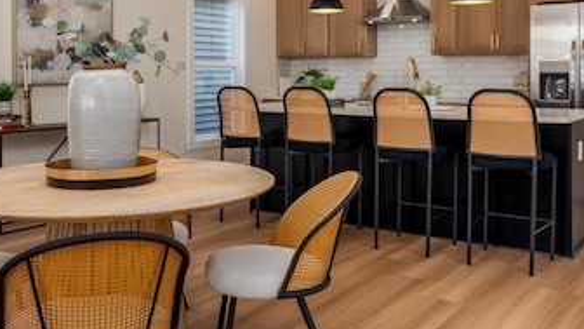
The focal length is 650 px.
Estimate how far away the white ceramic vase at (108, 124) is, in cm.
238.3
